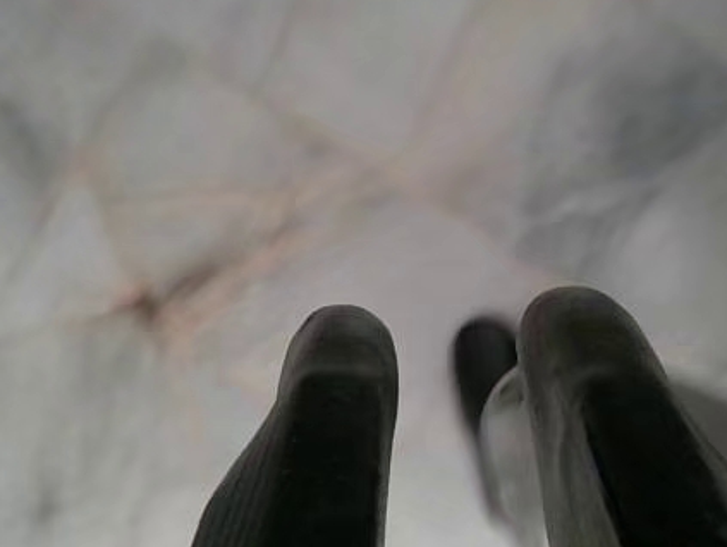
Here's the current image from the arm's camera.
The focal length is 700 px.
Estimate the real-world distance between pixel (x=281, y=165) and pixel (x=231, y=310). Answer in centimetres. 14.1 cm or so.
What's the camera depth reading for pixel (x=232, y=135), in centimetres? About 65.7 cm from the camera.
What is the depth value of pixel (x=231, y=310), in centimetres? Its depth is about 65.5 cm.
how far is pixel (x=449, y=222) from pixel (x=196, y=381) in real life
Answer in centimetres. I get 27.7 cm.
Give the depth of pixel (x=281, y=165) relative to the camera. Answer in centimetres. 65.2 cm, roughly.
